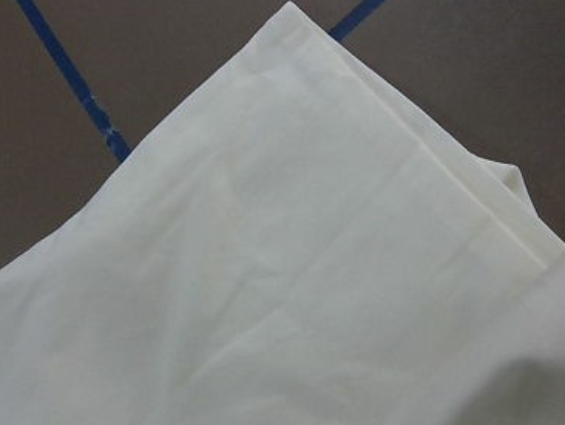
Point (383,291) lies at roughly 0.346 metres from the camera.
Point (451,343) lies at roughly 0.325 metres from the camera.
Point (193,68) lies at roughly 0.436 metres from the camera.
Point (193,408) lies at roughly 0.369 metres from the camera.
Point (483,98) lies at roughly 0.354 metres from the camera.
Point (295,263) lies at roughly 0.369 metres from the camera.
